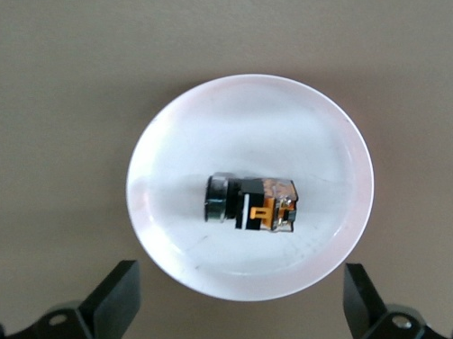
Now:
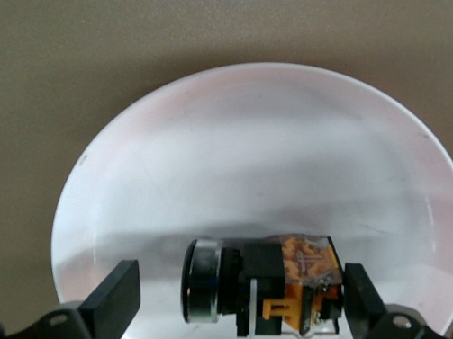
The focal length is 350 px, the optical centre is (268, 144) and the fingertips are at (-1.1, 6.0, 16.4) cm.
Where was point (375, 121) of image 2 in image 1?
[321, 112]
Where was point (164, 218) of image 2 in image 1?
[193, 163]
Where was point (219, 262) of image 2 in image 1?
[226, 188]
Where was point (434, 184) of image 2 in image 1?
[354, 152]
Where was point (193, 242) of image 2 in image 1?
[210, 176]
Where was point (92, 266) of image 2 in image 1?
[146, 190]
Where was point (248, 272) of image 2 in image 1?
[243, 191]
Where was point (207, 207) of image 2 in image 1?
[219, 157]
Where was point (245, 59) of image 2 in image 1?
[248, 71]
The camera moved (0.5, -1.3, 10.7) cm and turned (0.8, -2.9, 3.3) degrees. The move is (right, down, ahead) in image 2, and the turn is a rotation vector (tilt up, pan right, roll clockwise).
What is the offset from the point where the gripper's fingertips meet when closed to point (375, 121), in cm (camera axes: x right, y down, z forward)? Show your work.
Same point in image 1: (321, 112)
Lens distortion: small
Without the rotation = (321, 112) rotated by (-0.8, 2.9, -3.3) degrees = (337, 113)
Disparity in x = 337 − 375 = -38 px
Pixels from centre = 337 − 268 = 69 px
Depth = (focal length × move right − pixels from centre × move ahead) / disparity = (350 × 0.5 − 69 × 10.7) / (-38) = (175 − 738.3) / (-38) = -563.3 / (-38) = 14.8 cm
Right of the camera = (x − centre x) × depth / focal length = (375 − 268) × 14.8 / 350 = 4.5 cm
Down from the camera = (y − centre y) × depth / focal length = (121 − 144) × 14.8 / 350 = -1.0 cm
Offset = (right, down, depth) − fingertips = (4.5, -1.0, 14.8) − (-1.1, 6.0, 16.4) = (5.6, -7.0, -1.6) cm
Would closing now pinch that exact spot? no
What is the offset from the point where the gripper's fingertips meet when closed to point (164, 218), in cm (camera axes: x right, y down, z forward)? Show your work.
Same point in image 1: (193, 163)
Lens distortion: small
Without the rotation = (193, 163) rotated by (-0.8, 2.9, -3.3) degrees = (213, 171)
Disparity in x = 213 − 164 = 49 px
Pixels from centre = 213 − 268 = -55 px
Depth = (focal length × move right − pixels from centre × move ahead) / disparity = (350 × 0.5 − (-55) × 10.7) / 49 = (175 − (-588.5)) / 49 = 763.5 / 49 = 15.6 cm
Right of the camera = (x − centre x) × depth / focal length = (164 − 268) × 15.6 / 350 = -4.6 cm
Down from the camera = (y − centre y) × depth / focal length = (218 − 144) × 15.6 / 350 = 3.3 cm
Offset = (right, down, depth) − fingertips = (-4.6, 3.3, 15.6) − (-1.1, 6.0, 16.4) = (-3.5, -2.7, -0.8) cm
Would closing now pinch that exact spot? no
